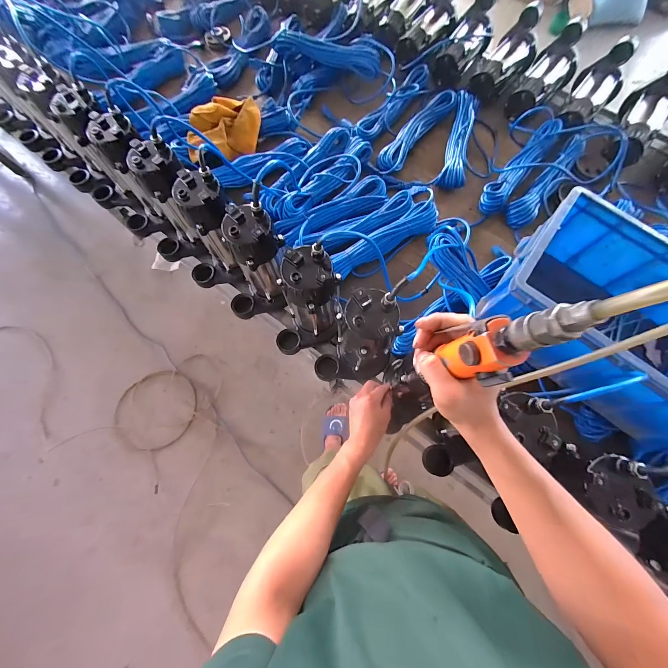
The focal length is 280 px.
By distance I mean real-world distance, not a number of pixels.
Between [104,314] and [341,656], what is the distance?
153.0cm

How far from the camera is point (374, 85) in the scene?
2.985 ft

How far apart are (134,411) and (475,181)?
1.664 metres

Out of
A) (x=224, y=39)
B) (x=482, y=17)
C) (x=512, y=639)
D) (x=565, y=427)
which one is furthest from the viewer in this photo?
(x=224, y=39)

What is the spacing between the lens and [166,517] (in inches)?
48.77

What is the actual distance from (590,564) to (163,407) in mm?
1570

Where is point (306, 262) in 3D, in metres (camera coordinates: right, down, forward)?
(-0.046, -0.120, 0.474)

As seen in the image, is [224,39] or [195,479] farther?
[195,479]

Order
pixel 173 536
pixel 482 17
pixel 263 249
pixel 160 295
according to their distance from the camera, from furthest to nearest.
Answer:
pixel 160 295 > pixel 173 536 > pixel 482 17 > pixel 263 249

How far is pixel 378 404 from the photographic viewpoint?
51.3 centimetres

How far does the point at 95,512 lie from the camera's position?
122.9 centimetres

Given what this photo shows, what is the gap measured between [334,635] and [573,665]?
20.2 cm

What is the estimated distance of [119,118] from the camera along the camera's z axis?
591 millimetres

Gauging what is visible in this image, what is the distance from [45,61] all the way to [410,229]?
0.931 meters

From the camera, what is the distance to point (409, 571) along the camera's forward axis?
29.5 centimetres

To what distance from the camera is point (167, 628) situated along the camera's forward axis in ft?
3.707

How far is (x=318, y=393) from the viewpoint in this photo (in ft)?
4.659

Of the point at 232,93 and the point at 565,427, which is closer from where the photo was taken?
the point at 565,427

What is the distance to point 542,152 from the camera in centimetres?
79.7

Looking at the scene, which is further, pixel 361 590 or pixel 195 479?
pixel 195 479

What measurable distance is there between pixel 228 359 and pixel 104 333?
1.805 feet

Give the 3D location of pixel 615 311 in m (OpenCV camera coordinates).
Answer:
(0.136, -0.011, 0.137)

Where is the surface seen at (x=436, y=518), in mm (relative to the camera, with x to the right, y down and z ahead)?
(151, 270, 416)
